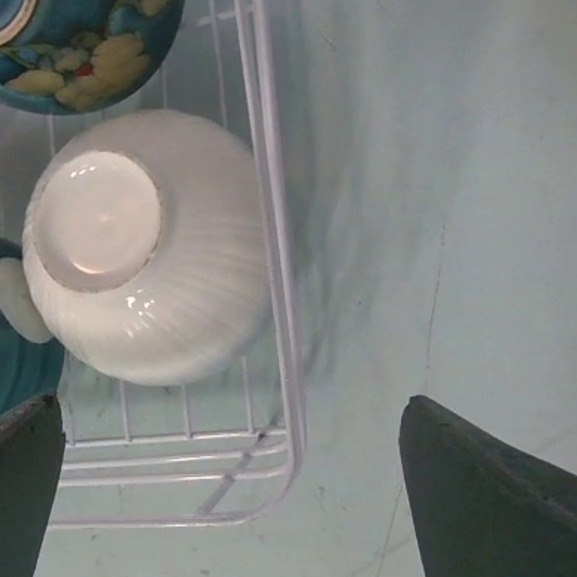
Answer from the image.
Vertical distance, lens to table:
294 mm.
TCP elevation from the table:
151 mm.
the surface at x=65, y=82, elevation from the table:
72 mm.
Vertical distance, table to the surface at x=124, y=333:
77 mm.
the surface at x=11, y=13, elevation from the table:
104 mm.
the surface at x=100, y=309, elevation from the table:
85 mm.
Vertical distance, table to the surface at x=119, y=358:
69 mm.
